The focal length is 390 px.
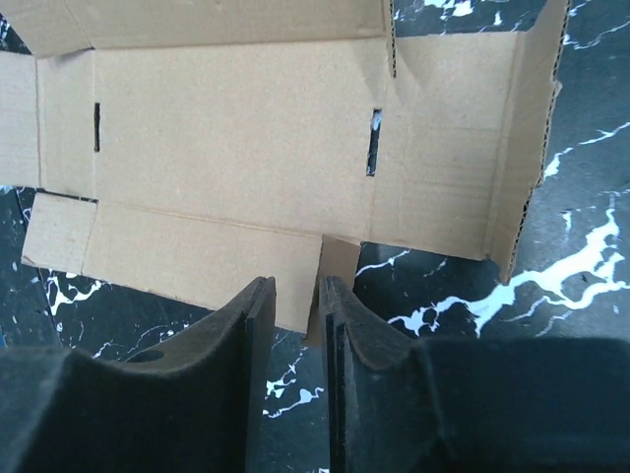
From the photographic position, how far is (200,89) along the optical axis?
211mm

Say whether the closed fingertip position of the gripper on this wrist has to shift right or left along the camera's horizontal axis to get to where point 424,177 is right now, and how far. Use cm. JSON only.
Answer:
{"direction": "right", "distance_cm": 5.6}

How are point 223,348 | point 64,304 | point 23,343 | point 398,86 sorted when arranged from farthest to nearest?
point 23,343, point 64,304, point 398,86, point 223,348

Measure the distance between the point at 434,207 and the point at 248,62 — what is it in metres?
0.12

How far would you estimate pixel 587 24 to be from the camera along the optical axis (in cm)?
14.6

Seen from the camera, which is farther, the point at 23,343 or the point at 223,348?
the point at 23,343

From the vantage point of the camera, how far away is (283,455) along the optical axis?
7.97 inches

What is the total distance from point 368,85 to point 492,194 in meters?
0.07

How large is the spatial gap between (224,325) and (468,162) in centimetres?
12.3

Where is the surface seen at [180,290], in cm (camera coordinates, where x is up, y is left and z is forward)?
(-2.8, 7.5, 21.6)

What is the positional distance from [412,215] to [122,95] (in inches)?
7.39

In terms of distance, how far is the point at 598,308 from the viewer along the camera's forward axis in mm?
146

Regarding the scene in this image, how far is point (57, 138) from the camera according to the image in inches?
10.22

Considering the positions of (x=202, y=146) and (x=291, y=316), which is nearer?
(x=291, y=316)

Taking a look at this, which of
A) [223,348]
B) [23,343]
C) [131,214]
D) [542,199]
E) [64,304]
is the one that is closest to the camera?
[223,348]

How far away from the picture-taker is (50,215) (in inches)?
10.25

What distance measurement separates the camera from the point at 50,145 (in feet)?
0.86

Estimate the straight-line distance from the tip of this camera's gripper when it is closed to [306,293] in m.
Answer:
0.04

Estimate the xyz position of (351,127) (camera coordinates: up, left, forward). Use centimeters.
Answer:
(5.3, -1.7, 18.2)

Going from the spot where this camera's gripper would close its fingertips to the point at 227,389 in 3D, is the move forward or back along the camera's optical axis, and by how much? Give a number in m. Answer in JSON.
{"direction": "back", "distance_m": 0.078}

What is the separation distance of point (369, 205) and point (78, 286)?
0.706ft

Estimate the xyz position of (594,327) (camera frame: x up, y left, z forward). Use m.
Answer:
(-0.033, -0.106, 0.146)

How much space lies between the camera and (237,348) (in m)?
0.08

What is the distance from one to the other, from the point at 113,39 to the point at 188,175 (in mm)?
94

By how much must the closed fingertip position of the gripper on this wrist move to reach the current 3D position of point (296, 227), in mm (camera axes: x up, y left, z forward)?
(23, 1, 45)

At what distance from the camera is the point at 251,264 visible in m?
0.20

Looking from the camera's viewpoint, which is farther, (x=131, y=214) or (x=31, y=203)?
(x=31, y=203)
